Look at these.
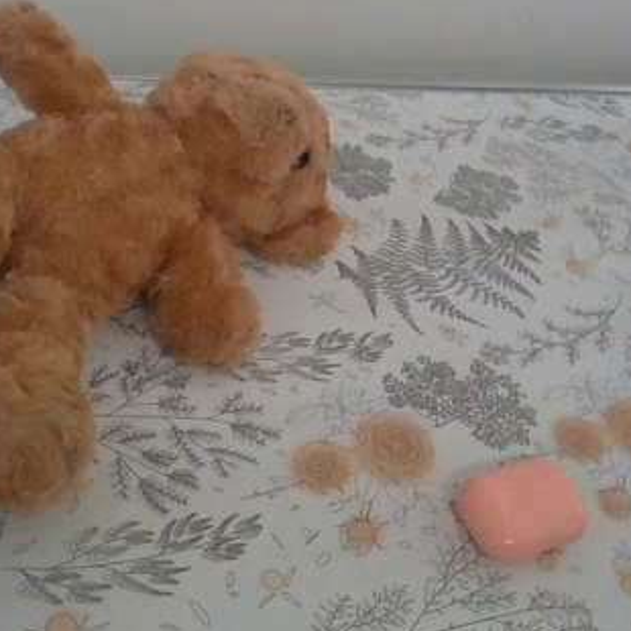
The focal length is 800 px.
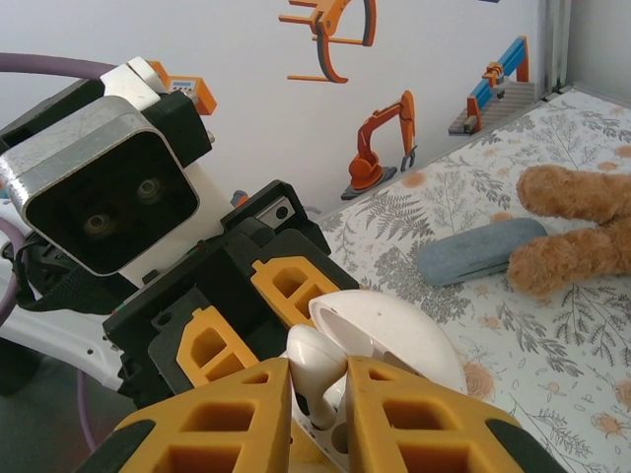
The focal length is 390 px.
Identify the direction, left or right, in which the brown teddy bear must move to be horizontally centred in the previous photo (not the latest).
right
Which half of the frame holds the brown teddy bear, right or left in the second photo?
right
